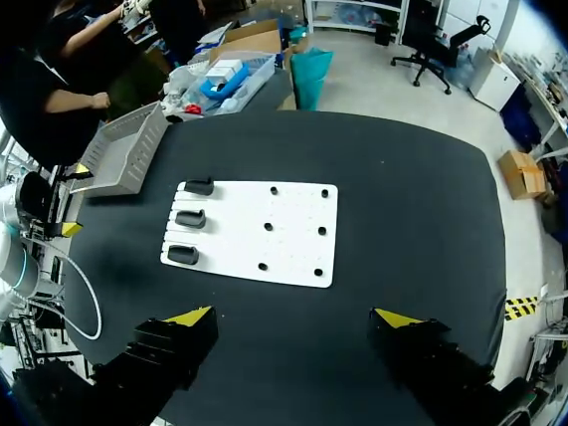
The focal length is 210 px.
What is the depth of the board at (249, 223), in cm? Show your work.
True span ~ 15.9 cm
Opposite edges: (245, 279), (253, 181)
Apparent span = sqrt((253 - 245)**2 + (279 - 181)**2) = 98 px
Depth = focal length * true span / apparent span = 210 * 15.9 / 98 = 34.1 cm
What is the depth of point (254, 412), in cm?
25.1
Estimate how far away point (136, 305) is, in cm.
31.8
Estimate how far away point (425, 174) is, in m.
0.323
